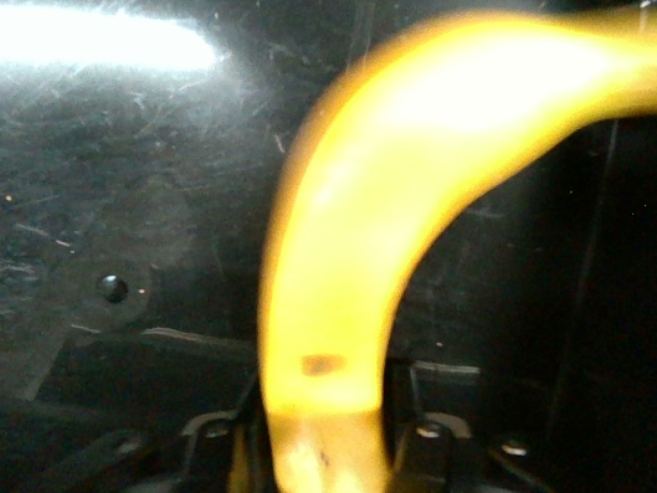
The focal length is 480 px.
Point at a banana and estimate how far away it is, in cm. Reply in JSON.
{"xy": [386, 239], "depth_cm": 10.9}
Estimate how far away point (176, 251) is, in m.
0.149
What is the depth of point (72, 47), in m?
0.134
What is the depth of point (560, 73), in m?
0.105
